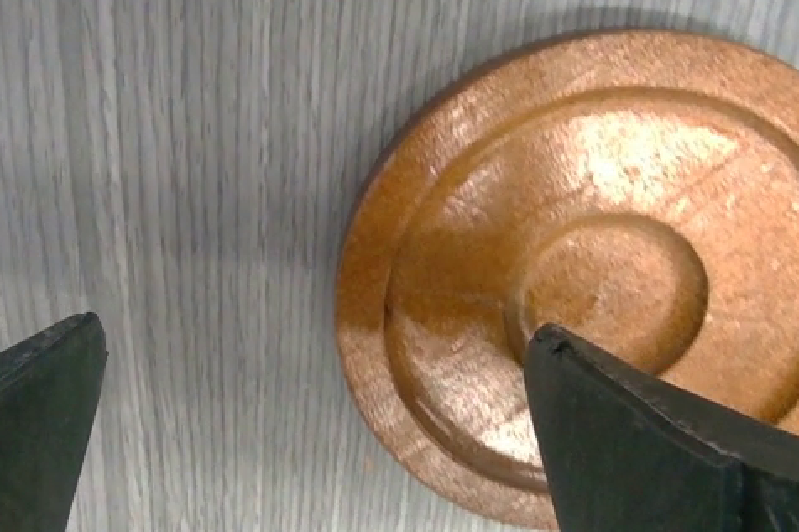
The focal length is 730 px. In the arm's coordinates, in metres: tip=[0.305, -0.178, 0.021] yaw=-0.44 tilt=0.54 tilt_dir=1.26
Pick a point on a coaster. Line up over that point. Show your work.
Coaster: pixel (633, 192)
Spot straight below the gripper: (314, 319)
Offset right in the image ~ 0.062 m
Offset up in the image ~ 0.032 m
Image right, in the arm's axes = (cos(yaw), sin(yaw)) = (cos(-0.44), sin(-0.44)) = (0.905, -0.426)
Image up, in the arm's axes = (-sin(yaw), cos(yaw)) = (0.426, 0.905)
Move = offset right * image right + offset up * image up = 0.062 * (0.905, -0.426) + 0.032 * (0.426, 0.905) = (0.070, 0.003) m
New position = tip + move = (0.305, -0.178) + (0.070, 0.003) = (0.375, -0.175) m
Distance to move = sqrt(0.070**2 + 0.003**2) = 0.070 m
Lined up before the move (within 0.02 m)? 0.070 >= 0.02, so no
